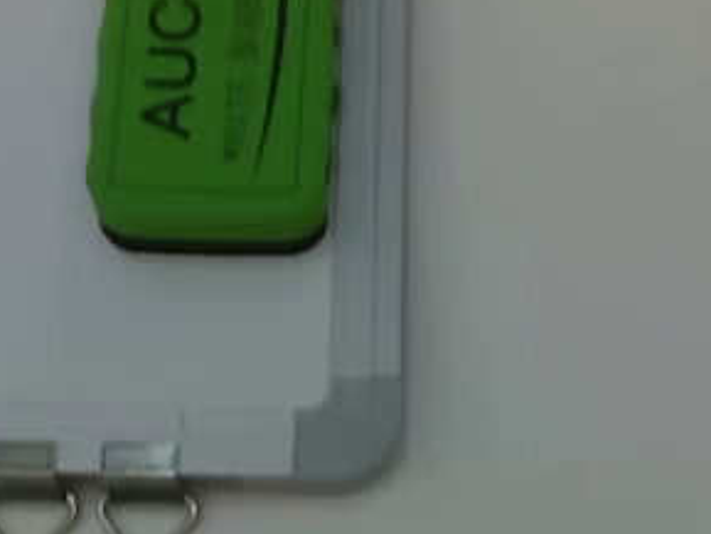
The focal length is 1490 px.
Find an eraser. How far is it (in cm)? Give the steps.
Location: (215, 55)
Edge pixels: (100, 53), (338, 65)
Size in pixels = √((338 − 100)² + (65 − 53)²) = 238 px
Physical size ≈ 5.9 cm
Distance = focal length × physical size ÷ size in pixels = 1490 × 5.9 ÷ 238 = 36.9 cm
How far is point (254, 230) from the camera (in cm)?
36.4
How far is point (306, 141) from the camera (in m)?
0.367
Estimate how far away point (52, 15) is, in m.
0.401
